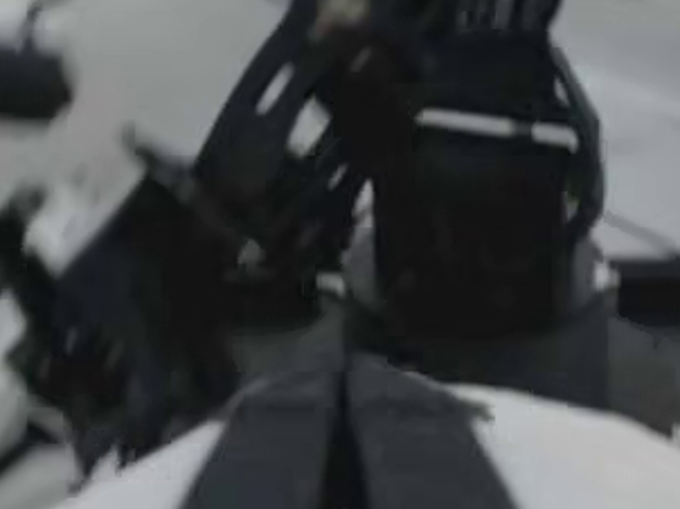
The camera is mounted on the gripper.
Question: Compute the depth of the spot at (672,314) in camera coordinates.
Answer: 67.5 cm

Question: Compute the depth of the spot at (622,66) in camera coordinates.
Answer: 70.1 cm

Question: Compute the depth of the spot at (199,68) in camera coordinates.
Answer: 69.5 cm

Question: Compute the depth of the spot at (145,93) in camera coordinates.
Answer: 70.0 cm

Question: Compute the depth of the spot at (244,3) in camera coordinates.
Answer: 67.7 cm

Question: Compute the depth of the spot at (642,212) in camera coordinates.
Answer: 73.5 cm

